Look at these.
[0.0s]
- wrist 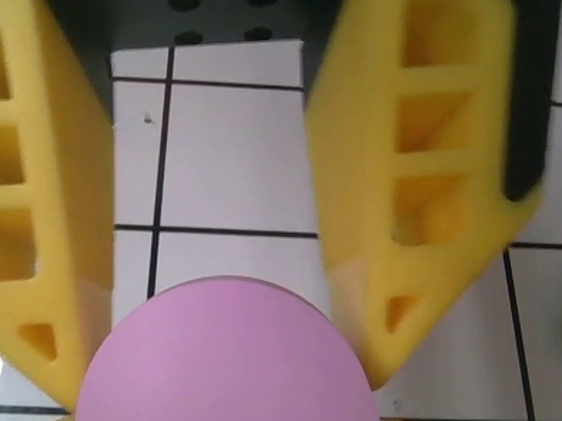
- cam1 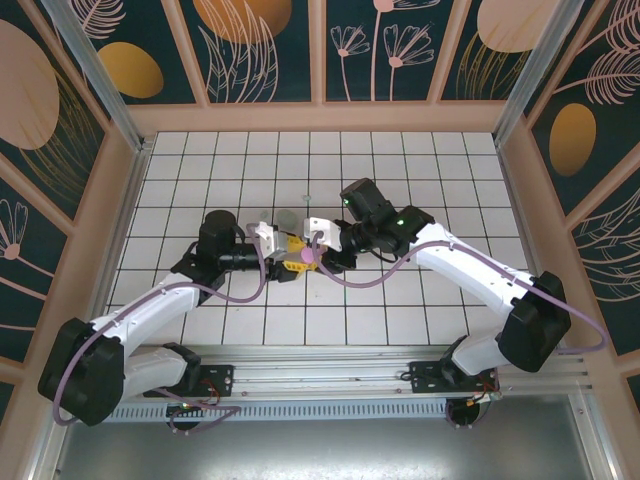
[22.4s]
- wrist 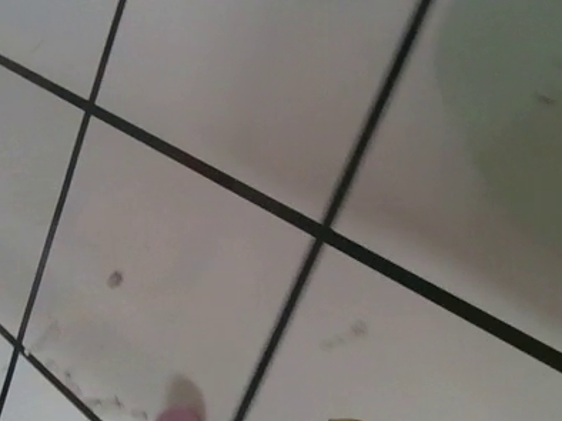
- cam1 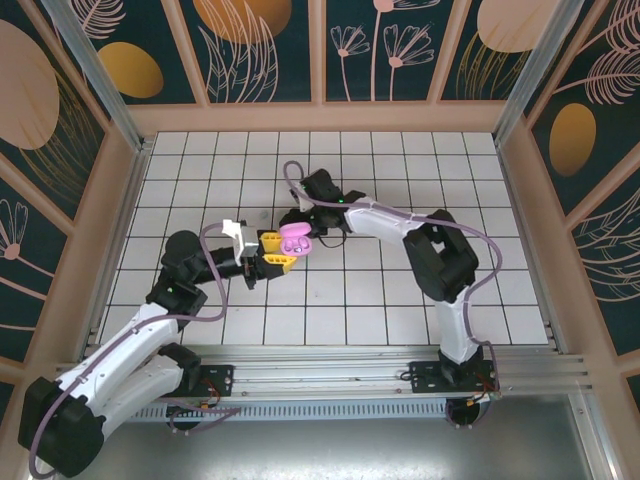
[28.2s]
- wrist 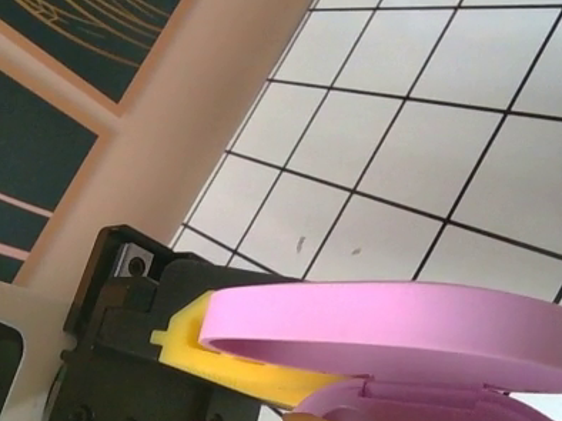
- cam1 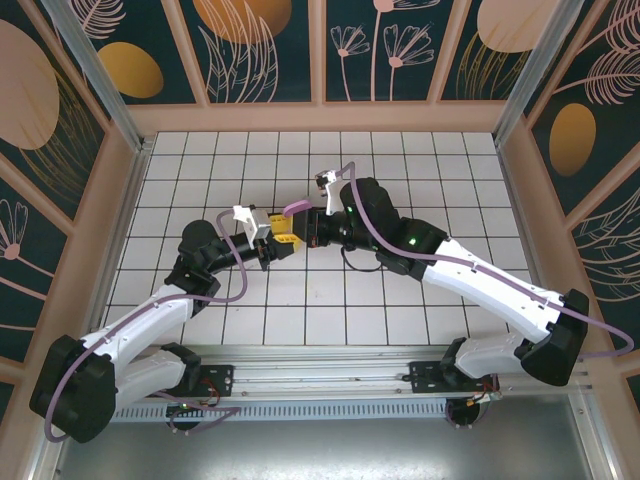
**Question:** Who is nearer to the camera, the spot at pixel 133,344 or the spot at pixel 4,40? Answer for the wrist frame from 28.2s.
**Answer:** spot at pixel 133,344

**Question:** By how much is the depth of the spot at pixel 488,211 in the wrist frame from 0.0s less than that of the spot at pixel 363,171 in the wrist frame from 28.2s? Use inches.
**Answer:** 17.6

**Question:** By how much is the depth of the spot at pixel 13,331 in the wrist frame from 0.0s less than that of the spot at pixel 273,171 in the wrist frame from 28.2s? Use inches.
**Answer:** 20.8

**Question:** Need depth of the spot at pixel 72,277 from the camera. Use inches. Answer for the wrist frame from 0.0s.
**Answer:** 3.0

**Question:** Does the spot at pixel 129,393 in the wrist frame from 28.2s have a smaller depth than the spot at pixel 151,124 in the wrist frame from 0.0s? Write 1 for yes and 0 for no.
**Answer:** 1

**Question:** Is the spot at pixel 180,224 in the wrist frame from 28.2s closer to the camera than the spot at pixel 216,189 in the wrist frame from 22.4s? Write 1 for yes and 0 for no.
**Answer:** 0

